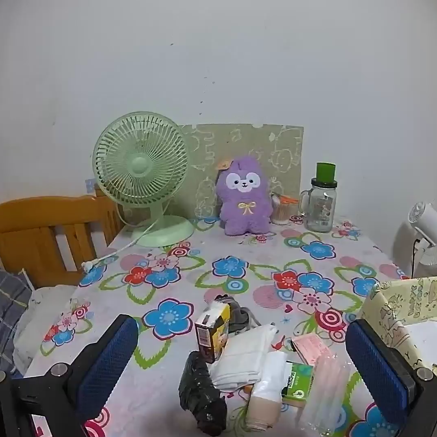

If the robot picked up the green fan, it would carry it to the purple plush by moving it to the right in the frame.
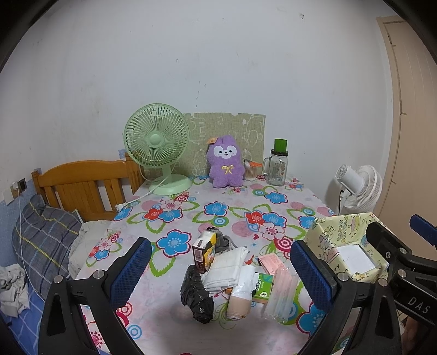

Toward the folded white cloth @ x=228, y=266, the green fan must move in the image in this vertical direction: down.
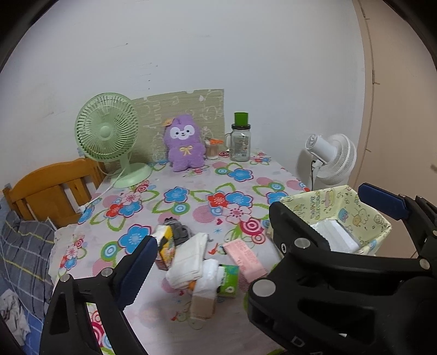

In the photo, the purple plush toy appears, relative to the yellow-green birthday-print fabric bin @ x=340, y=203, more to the left.
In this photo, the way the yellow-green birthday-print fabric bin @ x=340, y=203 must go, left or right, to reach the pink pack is left.
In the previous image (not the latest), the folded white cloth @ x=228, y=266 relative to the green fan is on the right.
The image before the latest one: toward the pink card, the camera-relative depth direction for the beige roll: farther
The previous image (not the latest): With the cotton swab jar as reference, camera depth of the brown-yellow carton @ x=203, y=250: closer.
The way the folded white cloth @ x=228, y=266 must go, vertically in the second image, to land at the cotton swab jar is up.
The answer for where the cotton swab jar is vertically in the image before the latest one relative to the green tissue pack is up.
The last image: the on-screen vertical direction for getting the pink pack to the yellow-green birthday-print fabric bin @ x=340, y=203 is up
